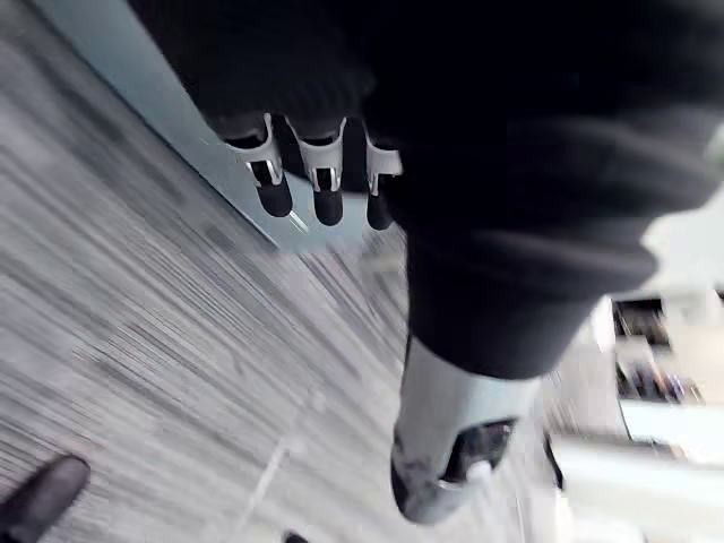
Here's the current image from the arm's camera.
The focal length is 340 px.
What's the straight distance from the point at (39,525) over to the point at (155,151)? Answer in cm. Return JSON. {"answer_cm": 57.2}
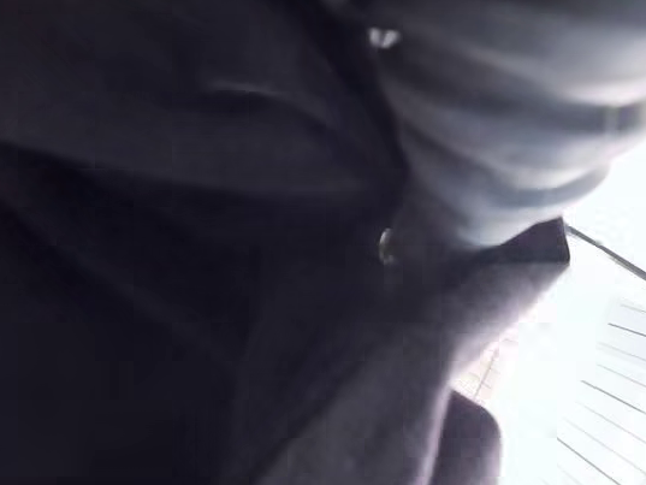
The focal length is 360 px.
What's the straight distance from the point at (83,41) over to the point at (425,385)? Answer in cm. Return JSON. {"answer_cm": 9.0}
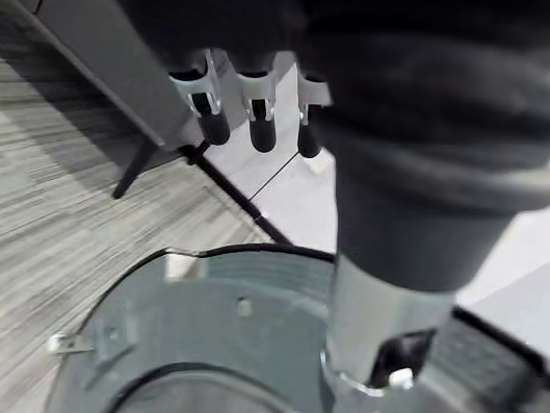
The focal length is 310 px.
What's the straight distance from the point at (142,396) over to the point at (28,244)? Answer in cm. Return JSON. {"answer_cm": 60.1}
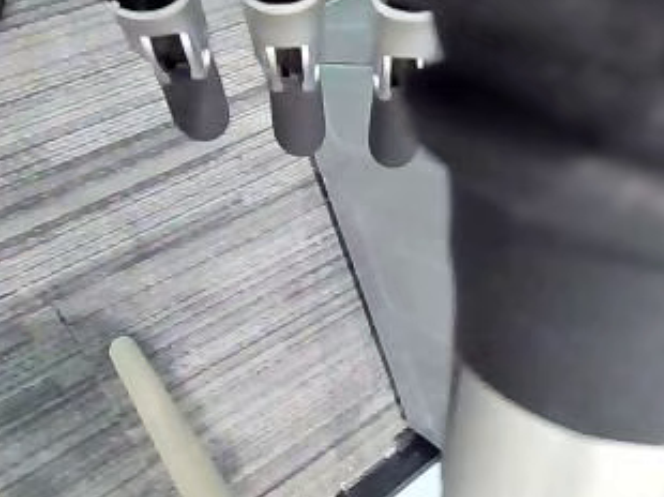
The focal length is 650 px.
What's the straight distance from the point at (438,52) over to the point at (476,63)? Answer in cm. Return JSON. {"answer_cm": 0.6}
